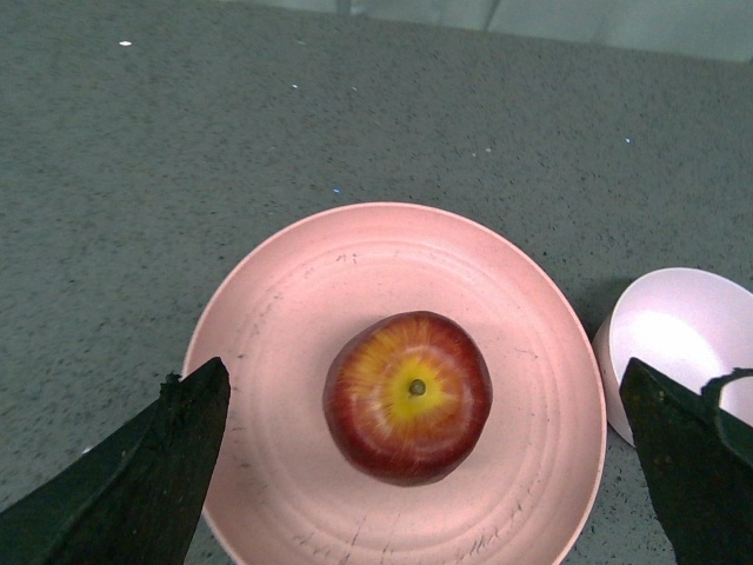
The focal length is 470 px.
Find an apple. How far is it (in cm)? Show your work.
Location: (406, 399)
Edges: (339, 446), (479, 353)
Size in the image = √((479 − 339)² + (446 − 353)²) = 168 px
Actual size ≈ 7.3 cm
Distance = focal length × actual size / size in the image = 470 × 7.3 / 168 = 20.4 cm
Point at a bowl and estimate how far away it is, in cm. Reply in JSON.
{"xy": [684, 318], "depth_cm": 30.6}
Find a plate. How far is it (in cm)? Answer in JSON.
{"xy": [288, 503], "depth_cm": 23.9}
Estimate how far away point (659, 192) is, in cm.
36.9
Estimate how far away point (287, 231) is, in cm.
27.6
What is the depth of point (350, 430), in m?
0.198
